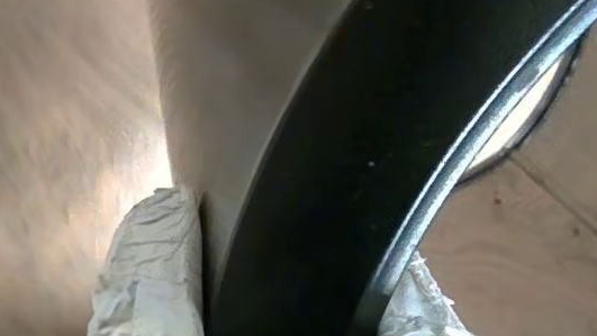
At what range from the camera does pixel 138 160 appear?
0.598 m

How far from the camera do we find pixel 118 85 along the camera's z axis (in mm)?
576

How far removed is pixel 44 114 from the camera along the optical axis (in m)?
0.554

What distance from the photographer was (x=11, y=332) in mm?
586

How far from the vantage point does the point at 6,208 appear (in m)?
0.557

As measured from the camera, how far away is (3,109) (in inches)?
21.15

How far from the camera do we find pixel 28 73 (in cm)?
54.1

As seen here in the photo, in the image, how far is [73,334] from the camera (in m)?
0.613
